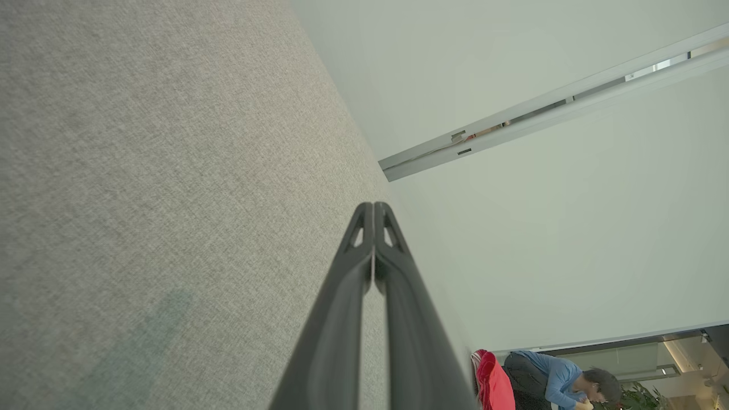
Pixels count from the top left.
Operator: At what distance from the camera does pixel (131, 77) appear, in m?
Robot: About 0.148 m from the camera.
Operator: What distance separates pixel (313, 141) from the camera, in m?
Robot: I'd say 0.286 m.
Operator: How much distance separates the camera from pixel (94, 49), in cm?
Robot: Estimated at 13.5 cm.
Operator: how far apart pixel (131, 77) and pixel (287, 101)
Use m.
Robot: About 0.136 m.
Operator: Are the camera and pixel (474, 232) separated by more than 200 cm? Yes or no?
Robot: no
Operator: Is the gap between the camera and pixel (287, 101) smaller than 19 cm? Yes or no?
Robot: no
